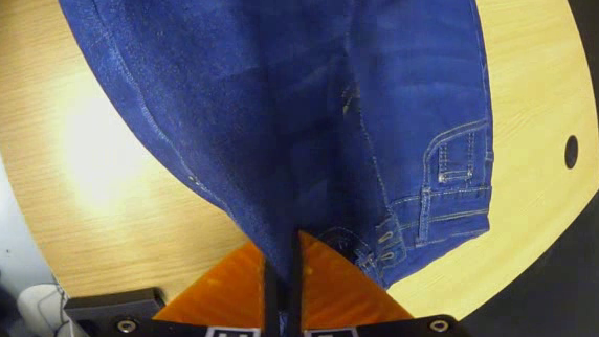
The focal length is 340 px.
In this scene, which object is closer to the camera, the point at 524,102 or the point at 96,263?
the point at 96,263

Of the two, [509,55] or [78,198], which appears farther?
[509,55]

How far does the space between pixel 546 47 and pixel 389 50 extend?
0.958 feet

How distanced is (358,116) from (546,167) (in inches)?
12.12

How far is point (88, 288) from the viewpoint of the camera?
199 mm

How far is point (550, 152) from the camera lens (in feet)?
1.150

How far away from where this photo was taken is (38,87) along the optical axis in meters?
0.164

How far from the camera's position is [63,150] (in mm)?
179

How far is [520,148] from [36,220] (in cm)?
45.7

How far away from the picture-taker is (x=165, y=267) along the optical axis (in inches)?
8.50

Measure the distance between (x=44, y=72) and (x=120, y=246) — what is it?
0.142m

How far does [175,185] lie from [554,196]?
465 mm

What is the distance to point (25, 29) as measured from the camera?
0.151m

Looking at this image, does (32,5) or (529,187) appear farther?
(529,187)

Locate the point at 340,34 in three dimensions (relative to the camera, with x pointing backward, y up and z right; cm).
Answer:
(-21.1, 10.3, 3.0)

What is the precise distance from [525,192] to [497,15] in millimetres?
234

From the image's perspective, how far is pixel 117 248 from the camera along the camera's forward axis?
0.203m

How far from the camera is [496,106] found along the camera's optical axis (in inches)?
11.73

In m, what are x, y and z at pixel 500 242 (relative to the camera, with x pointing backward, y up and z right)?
(-0.335, -0.111, 0.231)

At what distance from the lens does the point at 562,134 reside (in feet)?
1.182

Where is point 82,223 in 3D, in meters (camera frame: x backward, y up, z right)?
(-0.192, -0.051, -0.144)
